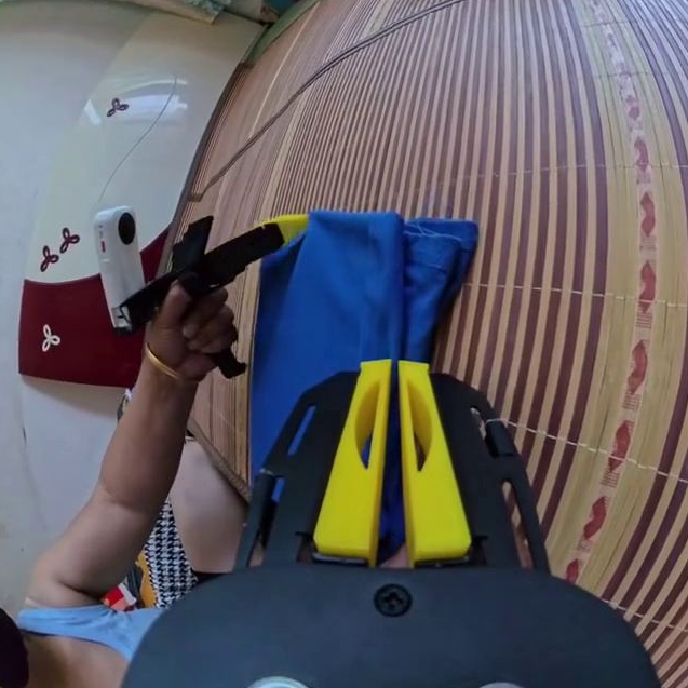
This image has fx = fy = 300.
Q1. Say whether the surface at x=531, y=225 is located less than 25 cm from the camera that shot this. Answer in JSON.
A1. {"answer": true}

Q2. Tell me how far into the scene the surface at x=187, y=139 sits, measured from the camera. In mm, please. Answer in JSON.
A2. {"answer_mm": 1268}

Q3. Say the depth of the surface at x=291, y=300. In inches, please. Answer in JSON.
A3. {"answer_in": 12.9}

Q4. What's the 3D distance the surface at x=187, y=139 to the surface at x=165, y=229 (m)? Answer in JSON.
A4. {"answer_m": 0.482}

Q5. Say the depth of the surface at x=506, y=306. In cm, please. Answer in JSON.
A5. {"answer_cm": 19.5}

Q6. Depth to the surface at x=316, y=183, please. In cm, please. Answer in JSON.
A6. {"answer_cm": 41.6}

